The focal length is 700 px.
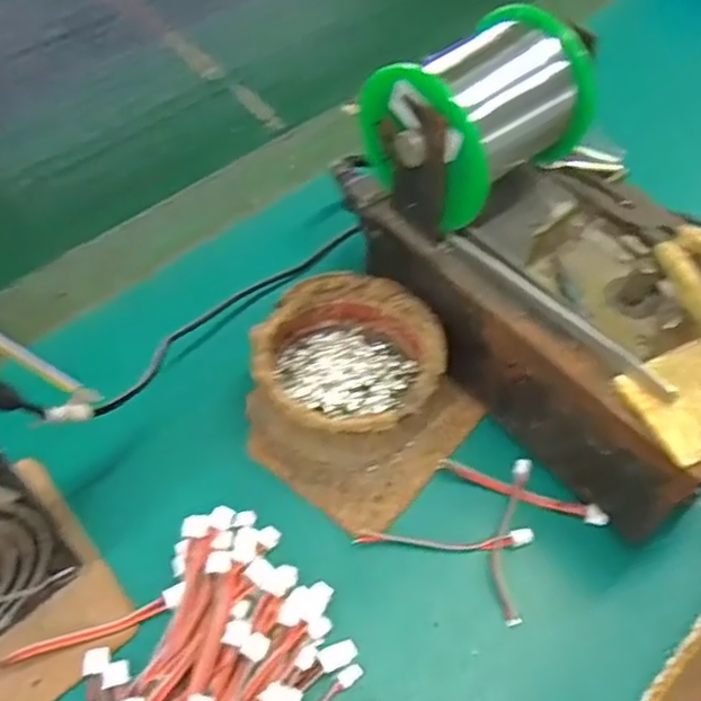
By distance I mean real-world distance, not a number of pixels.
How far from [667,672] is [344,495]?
0.148 metres

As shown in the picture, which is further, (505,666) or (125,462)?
(125,462)

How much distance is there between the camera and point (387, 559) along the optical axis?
0.295 m

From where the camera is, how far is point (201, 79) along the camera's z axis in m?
0.487

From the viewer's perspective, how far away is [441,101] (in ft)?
0.859

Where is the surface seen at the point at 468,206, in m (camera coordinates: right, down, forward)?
(0.047, -0.058, 0.280)

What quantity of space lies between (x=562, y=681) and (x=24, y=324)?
0.972 ft

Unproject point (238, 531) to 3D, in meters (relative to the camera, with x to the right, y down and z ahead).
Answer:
(-0.046, 0.075, 0.288)

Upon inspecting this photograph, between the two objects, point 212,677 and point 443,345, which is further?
point 443,345

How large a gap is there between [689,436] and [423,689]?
0.139 meters

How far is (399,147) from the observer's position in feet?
0.941

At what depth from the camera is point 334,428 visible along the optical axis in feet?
0.948

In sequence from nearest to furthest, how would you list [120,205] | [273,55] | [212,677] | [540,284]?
[212,677], [540,284], [120,205], [273,55]

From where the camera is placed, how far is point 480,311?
295 millimetres

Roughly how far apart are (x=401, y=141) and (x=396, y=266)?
0.215 feet

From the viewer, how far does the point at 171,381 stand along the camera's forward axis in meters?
0.341

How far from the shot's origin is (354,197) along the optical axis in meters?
0.351

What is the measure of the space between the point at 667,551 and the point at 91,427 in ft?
0.873

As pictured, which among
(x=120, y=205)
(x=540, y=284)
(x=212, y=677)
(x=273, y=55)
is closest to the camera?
(x=212, y=677)

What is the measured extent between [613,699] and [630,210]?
19.4cm

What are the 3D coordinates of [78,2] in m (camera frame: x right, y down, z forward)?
(-0.204, -0.260, 0.522)

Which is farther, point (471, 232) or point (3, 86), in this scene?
point (3, 86)

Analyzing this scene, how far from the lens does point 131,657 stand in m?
0.268
